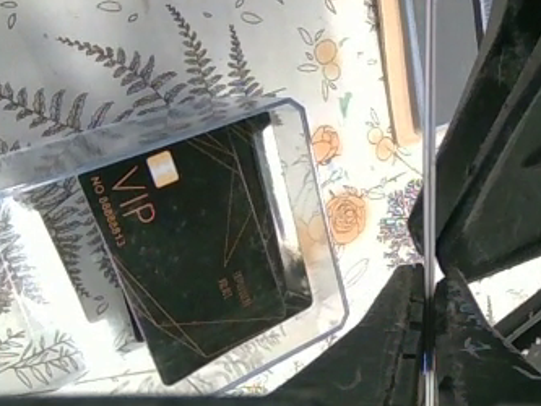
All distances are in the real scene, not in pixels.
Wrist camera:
The vector from the point at (285, 298) to the point at (33, 39) has a length of 131 mm.
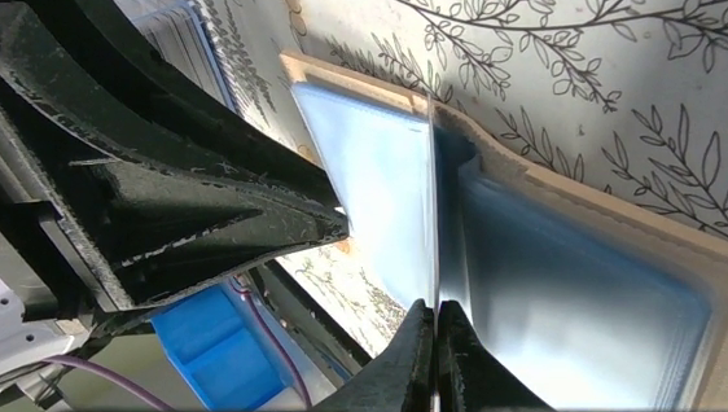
The vector from the point at (507, 299) to the point at (450, 296) has a length of 23 mm.
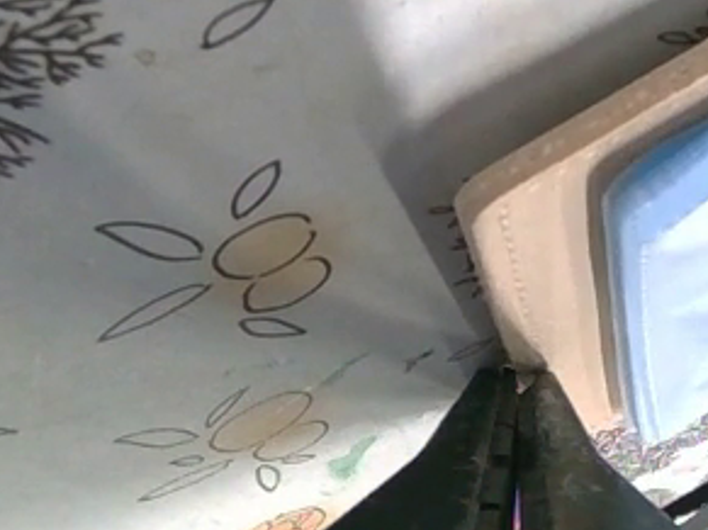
The vector from the point at (609, 237) to the point at (692, 193) has a length of 10 mm.
